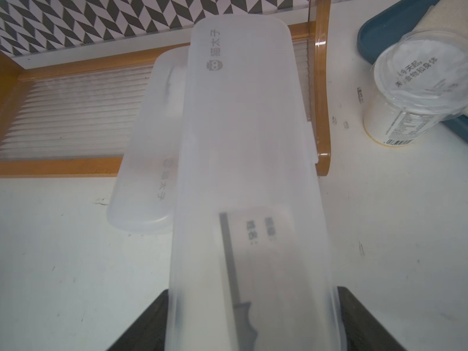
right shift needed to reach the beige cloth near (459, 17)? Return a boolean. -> true
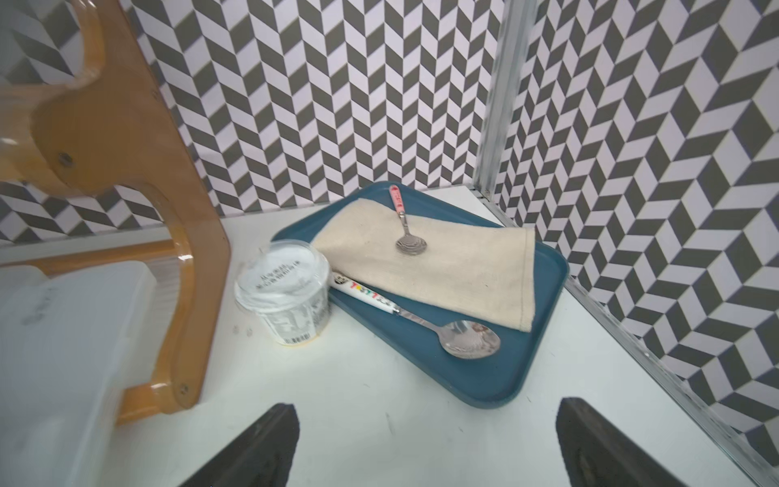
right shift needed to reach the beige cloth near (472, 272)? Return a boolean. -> true
